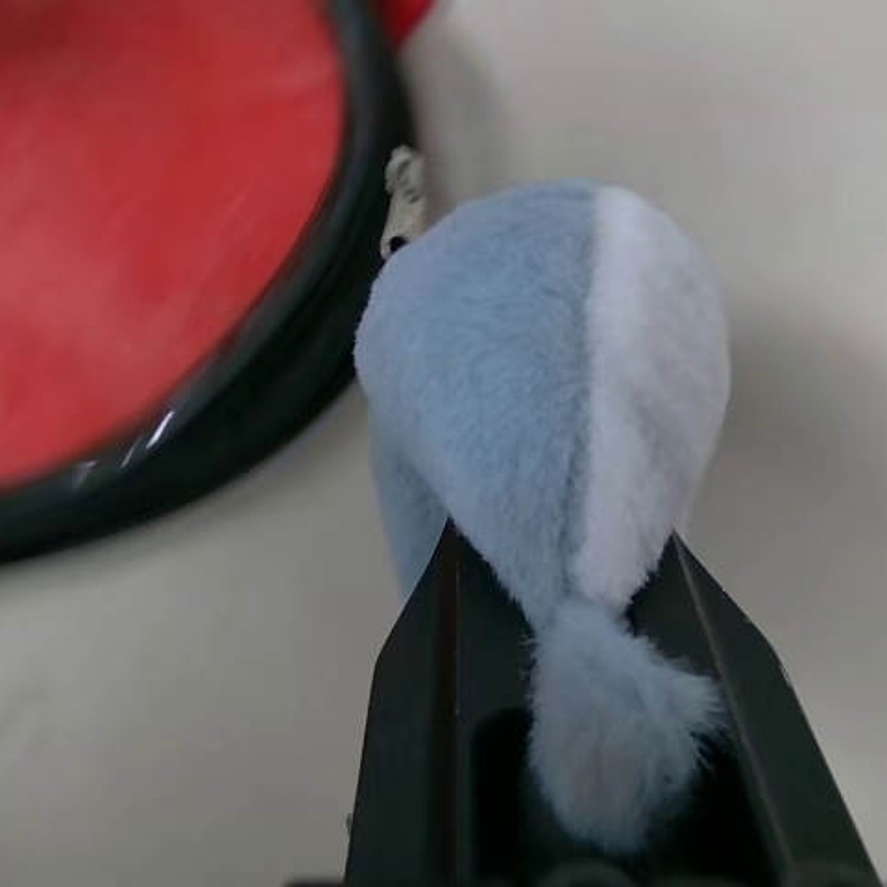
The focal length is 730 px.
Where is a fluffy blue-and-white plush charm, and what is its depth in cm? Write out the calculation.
Location: (542, 352)
Edges: (514, 189), (625, 852)
Size in the image = √((625 − 514)² + (852 − 189)²) = 672 px
True size ≈ 6.8 cm
Depth = focal length × true size / size in the image = 730 × 6.8 / 672 = 7.4 cm
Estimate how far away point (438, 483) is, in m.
0.071
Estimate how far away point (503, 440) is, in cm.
6.7
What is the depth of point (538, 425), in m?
0.066
